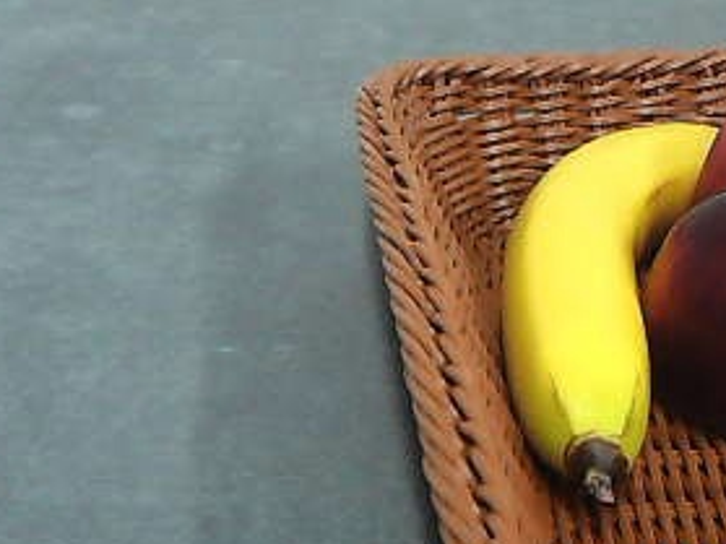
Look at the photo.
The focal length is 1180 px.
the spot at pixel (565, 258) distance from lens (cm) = 34.0
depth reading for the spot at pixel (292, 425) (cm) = 35.4
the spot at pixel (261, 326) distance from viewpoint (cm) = 40.2
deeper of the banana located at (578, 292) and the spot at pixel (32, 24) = spot at pixel (32, 24)
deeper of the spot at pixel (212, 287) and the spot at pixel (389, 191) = spot at pixel (212, 287)
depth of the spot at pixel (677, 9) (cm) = 71.4
